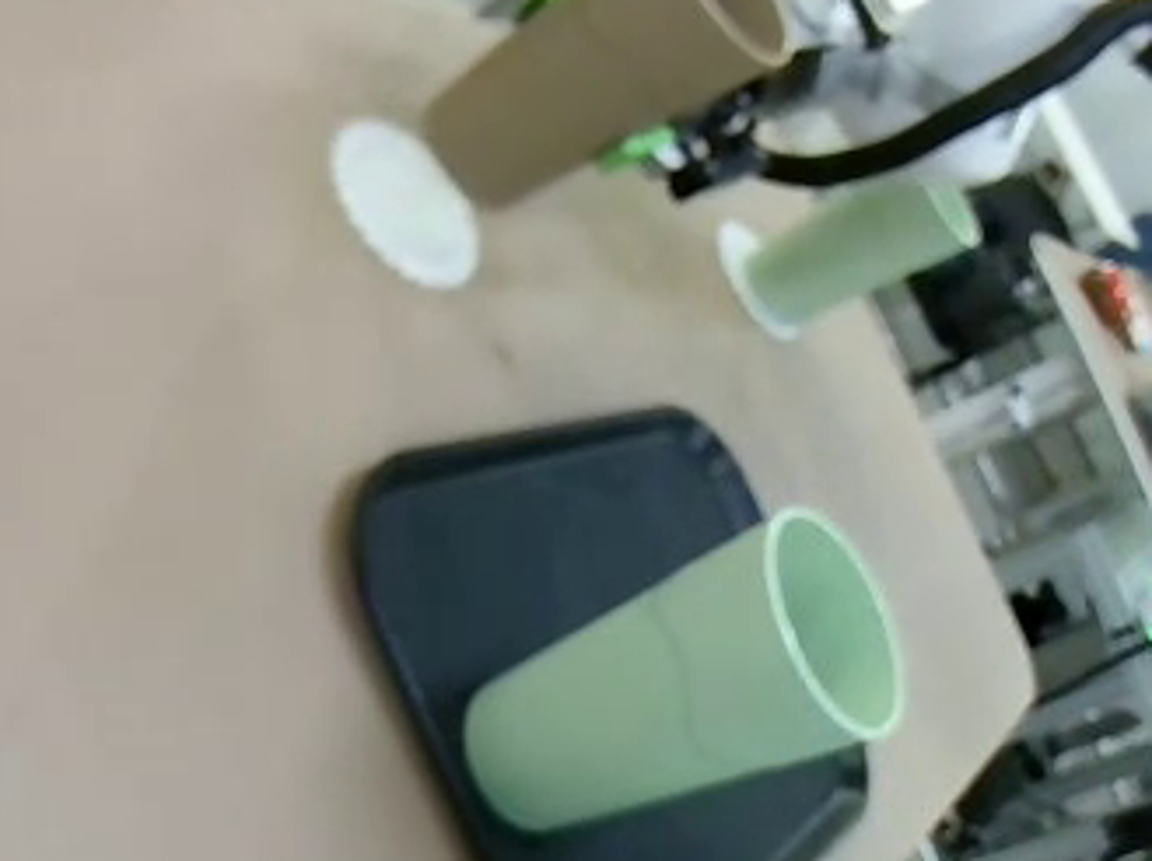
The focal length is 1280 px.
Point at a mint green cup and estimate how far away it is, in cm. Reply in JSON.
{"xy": [758, 663], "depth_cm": 41.3}
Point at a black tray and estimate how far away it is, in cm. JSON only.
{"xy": [491, 544], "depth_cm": 56.8}
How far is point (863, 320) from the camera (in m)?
1.099
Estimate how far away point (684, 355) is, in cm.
79.3
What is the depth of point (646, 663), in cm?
44.3
